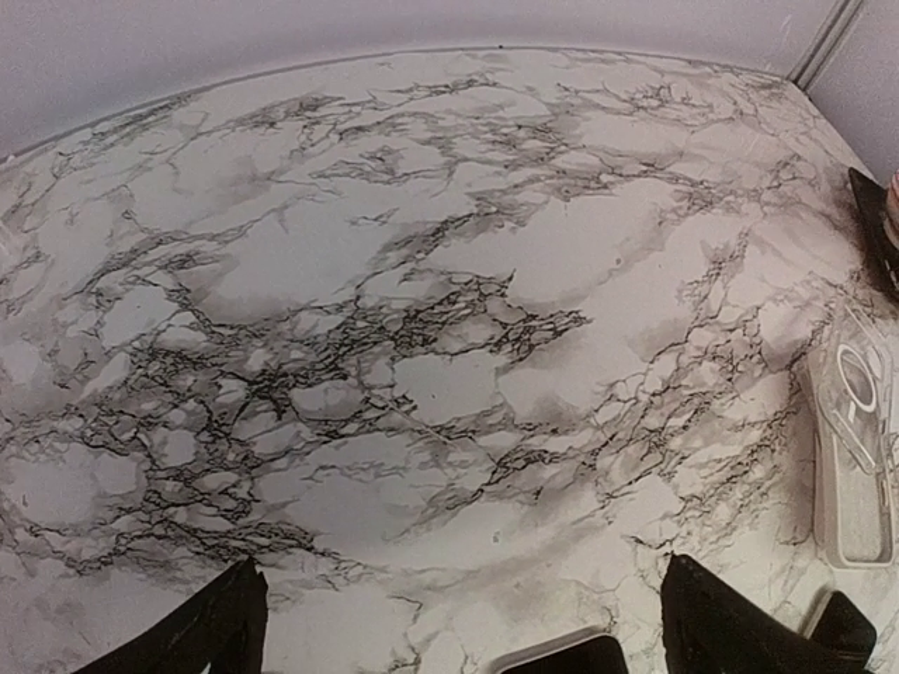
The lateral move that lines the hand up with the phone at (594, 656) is 6.8 cm right.
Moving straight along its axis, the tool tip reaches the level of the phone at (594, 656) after 5.2 cm.
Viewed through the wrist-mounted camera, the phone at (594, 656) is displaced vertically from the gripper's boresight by 13.7 cm down.
